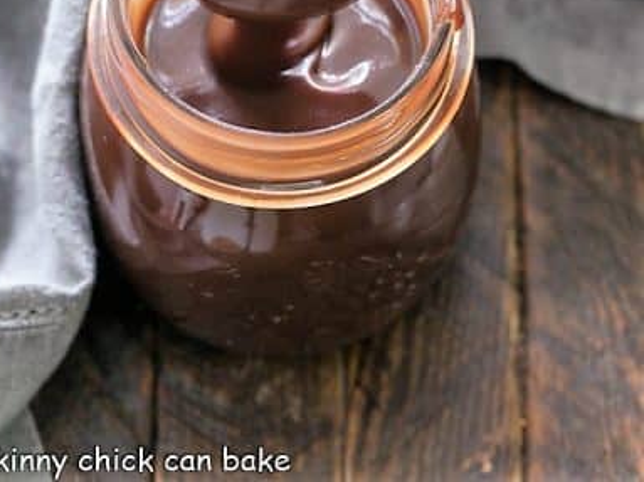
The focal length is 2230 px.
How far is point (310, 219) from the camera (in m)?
0.460
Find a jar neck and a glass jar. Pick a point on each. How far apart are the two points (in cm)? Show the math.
Jar neck: at (263, 150), depth: about 44.4 cm
Glass jar: at (273, 190), depth: about 45.3 cm
Gap in the image plane: about 0.9 cm
Depth gap = 45.3 - 44.4 = 0.9 cm
Straight-line distance = sqrt(gap in the image plane^2 + depth gap^2) = sqrt(0.9^2 + 0.9^2) = 1.3 cm
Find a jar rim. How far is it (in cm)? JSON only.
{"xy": [266, 136], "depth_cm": 44.2}
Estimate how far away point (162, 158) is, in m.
0.461
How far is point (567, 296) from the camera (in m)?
0.523
